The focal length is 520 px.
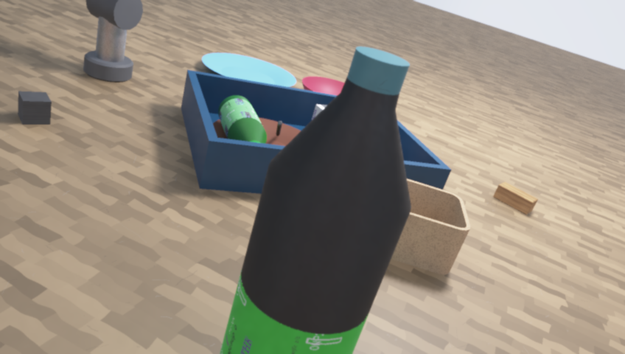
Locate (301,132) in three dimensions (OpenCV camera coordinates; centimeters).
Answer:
(-0.7, -2.5, 29.5)

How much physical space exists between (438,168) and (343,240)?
1.955 ft

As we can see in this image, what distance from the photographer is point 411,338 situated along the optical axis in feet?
1.842

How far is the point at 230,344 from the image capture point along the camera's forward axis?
0.337 metres

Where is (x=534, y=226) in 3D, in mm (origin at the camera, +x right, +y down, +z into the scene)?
(399, 88, 925)

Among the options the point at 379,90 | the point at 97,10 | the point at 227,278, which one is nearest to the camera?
the point at 379,90

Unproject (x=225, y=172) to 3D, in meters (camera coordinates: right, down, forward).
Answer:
(-0.122, -0.007, 0.723)

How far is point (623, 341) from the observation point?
669mm

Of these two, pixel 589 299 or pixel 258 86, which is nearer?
pixel 589 299

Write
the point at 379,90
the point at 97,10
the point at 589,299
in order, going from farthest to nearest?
1. the point at 97,10
2. the point at 589,299
3. the point at 379,90

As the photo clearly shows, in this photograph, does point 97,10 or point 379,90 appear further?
point 97,10

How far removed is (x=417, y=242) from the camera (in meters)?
0.679

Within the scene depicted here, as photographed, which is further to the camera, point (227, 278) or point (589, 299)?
point (589, 299)

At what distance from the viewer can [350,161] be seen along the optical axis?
0.269 metres

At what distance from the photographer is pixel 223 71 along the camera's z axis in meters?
1.231

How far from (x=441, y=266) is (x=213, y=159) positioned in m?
0.340

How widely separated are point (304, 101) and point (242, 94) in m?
0.127

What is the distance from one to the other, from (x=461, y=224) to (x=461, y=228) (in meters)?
0.039

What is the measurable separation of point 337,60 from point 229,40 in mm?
366

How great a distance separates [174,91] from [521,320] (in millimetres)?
755

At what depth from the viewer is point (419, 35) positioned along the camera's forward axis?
2.831m

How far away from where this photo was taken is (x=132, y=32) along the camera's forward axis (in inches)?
52.72

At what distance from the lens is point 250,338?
0.317 meters
